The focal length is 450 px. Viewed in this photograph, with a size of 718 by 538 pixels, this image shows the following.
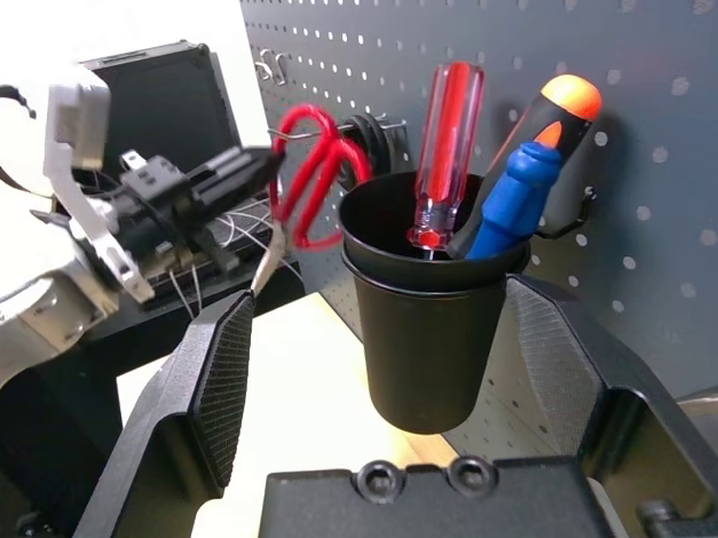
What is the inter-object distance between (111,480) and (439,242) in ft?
0.53

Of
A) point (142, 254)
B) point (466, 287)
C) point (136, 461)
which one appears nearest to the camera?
point (136, 461)

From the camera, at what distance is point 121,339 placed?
0.79m

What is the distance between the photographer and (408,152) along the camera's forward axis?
308mm

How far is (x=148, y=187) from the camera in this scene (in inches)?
10.09

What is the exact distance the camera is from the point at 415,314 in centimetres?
18.4

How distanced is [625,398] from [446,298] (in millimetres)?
97

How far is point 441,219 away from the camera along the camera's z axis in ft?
0.66

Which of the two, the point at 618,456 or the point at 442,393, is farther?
the point at 442,393

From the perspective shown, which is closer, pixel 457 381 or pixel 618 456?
pixel 618 456

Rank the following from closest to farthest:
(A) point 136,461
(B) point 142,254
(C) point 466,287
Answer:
1. (A) point 136,461
2. (C) point 466,287
3. (B) point 142,254

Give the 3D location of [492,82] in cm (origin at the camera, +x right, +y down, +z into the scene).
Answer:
(6.5, -9.0, 21.8)

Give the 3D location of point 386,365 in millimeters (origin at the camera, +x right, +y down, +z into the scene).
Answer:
(13, 46, 215)

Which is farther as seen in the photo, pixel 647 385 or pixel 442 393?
pixel 442 393

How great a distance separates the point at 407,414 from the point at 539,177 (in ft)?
0.44

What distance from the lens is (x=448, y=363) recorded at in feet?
0.66

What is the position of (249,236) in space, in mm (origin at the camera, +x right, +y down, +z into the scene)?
(-216, -64, 885)

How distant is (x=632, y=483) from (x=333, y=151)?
0.761 feet

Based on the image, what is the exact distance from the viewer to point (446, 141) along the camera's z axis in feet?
0.62

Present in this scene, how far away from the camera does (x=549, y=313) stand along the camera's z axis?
102 millimetres

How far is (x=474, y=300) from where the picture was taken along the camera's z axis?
17.9cm

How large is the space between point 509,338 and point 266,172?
19.1 centimetres

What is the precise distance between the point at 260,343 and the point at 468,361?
416 millimetres
